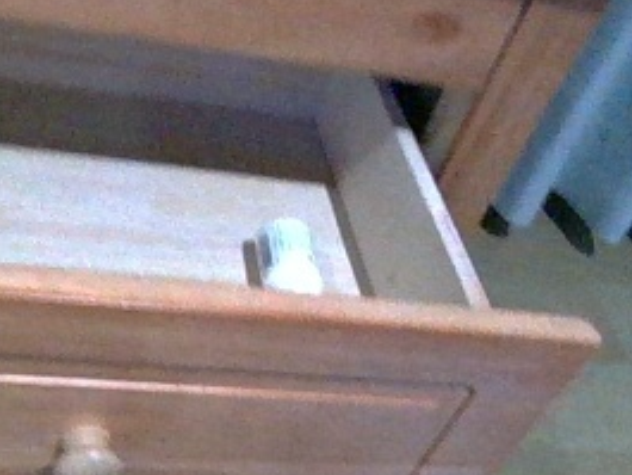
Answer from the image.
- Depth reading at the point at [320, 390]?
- About 32 centimetres
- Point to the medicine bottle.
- [292, 261]
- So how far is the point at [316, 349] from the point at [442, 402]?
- About 6 centimetres
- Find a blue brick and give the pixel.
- Not found
